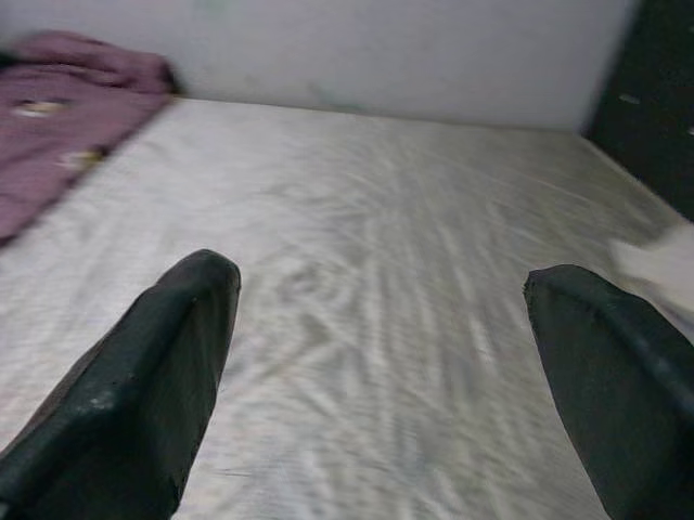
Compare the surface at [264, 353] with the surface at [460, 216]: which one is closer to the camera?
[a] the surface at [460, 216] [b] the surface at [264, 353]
b
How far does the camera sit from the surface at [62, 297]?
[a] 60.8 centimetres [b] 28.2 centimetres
a
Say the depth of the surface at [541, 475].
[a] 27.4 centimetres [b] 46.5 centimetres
b
